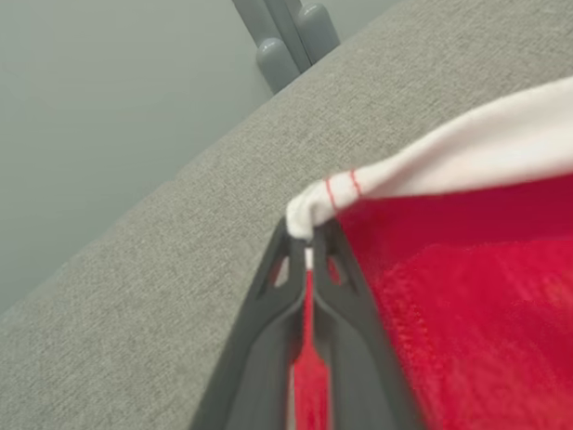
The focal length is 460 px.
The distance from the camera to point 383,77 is 20.9 centimetres.
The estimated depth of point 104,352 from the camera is 17.3 centimetres.
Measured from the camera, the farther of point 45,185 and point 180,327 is point 45,185.
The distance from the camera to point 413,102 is 18.8 centimetres.
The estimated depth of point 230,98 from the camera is 51.9 centimetres.
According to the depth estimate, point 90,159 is 47.1 centimetres from the camera.
